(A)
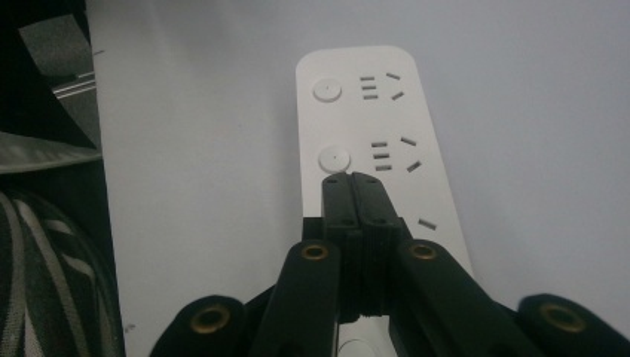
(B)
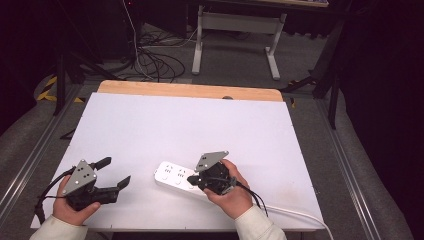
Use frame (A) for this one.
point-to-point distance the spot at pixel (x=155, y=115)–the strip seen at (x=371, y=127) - 14.2 cm
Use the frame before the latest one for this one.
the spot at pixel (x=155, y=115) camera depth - 21.0 cm
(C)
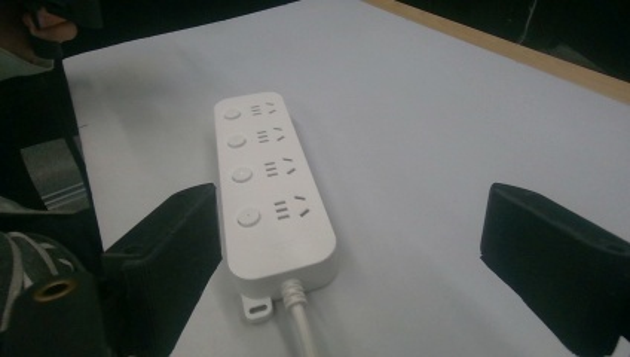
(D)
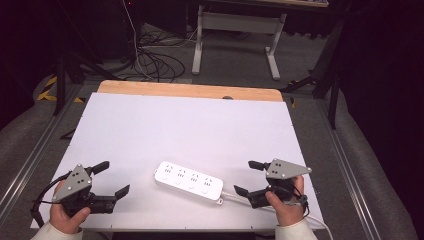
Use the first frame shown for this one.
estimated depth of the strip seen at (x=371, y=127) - 16.2 cm
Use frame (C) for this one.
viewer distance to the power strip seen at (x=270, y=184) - 23.6 cm
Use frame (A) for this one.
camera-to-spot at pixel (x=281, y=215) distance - 17.7 cm
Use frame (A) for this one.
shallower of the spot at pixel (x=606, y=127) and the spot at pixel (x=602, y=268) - the spot at pixel (x=602, y=268)
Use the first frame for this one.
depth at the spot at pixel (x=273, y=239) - 17.1 cm
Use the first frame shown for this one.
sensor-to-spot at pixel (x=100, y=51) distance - 23.9 cm
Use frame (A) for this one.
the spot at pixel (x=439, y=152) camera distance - 15.4 cm
